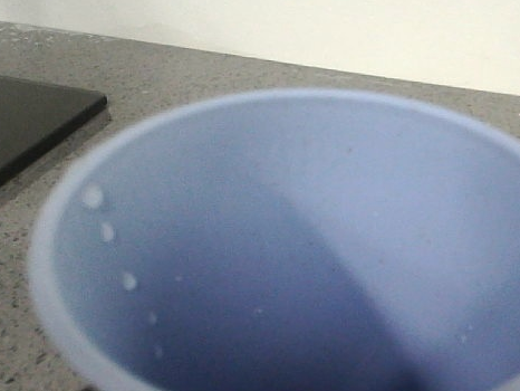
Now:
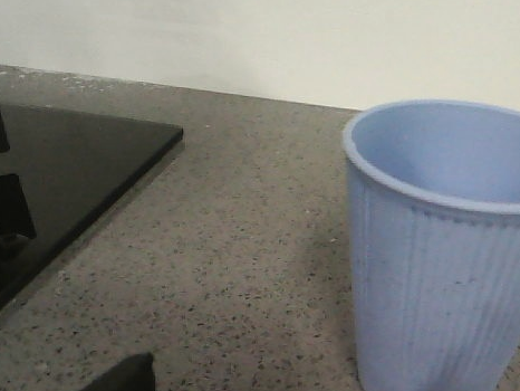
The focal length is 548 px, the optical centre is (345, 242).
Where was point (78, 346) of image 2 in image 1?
out of view
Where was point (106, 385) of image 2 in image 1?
on the gripper
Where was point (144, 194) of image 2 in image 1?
[26, 187]
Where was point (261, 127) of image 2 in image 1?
[213, 95]
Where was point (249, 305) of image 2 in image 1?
hidden
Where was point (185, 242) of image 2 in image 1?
hidden
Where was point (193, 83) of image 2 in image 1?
[147, 35]
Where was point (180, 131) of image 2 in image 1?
[100, 100]
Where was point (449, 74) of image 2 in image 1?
[458, 27]
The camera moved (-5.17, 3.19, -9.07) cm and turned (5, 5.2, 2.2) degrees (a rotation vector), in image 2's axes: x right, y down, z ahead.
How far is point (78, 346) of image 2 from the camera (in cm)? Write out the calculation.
In image 1: out of view, so can't triangulate
Estimated depth ≈ 23.3 cm
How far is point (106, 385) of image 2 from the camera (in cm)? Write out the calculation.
In image 1: it moves with the camera, so can't triangulate
Estimated depth ≈ 9.6 cm
